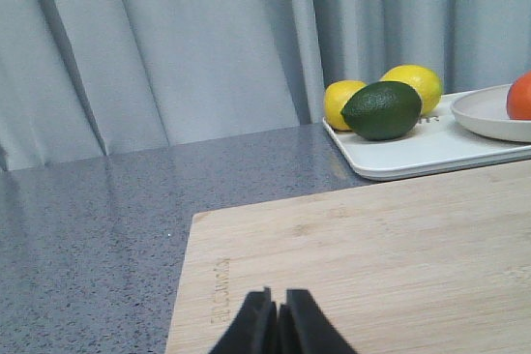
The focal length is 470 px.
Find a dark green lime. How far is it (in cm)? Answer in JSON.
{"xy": [383, 111], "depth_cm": 51.2}
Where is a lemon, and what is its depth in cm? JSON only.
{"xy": [417, 76], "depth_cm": 58.7}
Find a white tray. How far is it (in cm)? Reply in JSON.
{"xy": [438, 145], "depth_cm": 50.2}
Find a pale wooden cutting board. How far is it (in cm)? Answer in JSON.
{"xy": [449, 276], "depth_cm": 25.0}
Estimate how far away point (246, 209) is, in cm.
37.4
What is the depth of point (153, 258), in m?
0.35
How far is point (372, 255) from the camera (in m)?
0.28
